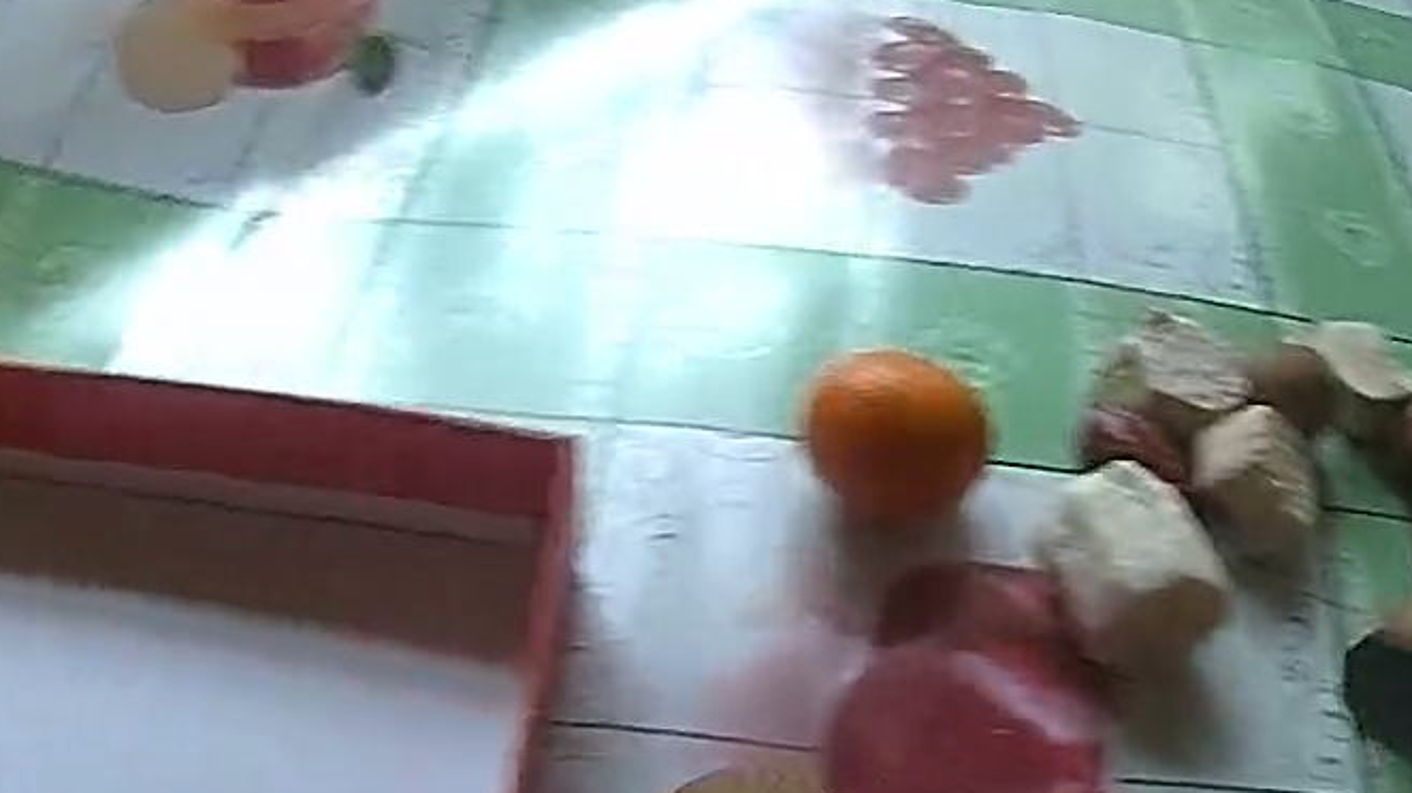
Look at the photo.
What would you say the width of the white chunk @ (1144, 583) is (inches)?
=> 1.1
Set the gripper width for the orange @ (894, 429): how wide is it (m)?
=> 0.032
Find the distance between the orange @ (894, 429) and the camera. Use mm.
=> 223
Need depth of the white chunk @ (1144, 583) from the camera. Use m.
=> 0.207
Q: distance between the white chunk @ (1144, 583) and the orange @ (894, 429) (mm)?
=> 50
